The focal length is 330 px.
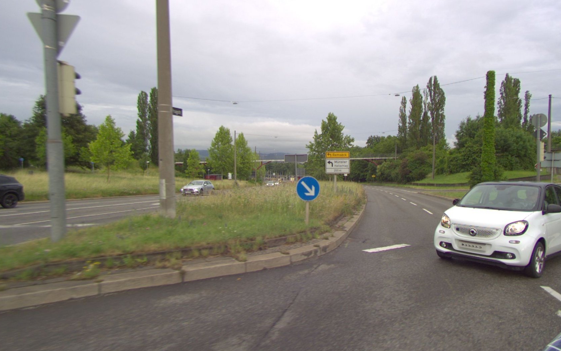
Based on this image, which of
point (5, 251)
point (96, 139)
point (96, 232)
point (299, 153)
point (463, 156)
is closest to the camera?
point (5, 251)

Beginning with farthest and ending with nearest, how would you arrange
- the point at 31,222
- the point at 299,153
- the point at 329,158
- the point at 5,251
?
the point at 299,153 → the point at 329,158 → the point at 31,222 → the point at 5,251

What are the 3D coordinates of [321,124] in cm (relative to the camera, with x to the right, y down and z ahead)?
(588, -693, 4716)

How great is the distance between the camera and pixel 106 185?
2899 cm

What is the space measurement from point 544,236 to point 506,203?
5.57 ft

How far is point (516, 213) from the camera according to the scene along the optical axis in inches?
211

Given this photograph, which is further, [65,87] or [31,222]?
[31,222]

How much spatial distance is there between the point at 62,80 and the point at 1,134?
77.2 metres

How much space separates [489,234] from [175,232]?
18.5 ft

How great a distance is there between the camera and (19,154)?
61.7m

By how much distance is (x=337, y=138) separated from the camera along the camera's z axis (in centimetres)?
4740

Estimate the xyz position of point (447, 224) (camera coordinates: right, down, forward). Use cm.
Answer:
(319, 89, 621)

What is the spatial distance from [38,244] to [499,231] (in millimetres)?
7216

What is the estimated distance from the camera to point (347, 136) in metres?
48.5

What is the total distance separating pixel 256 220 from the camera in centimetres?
821

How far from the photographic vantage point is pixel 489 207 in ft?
19.0

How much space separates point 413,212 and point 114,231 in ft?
44.3

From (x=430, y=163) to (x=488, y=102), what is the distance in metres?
38.5

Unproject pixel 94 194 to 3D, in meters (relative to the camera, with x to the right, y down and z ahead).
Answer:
(-14.33, 1.46, 26.07)

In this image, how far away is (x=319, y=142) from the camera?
48.1 meters

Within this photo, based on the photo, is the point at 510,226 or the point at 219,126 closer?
the point at 510,226

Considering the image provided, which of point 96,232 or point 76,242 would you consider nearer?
point 76,242

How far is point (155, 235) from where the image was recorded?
5721 mm
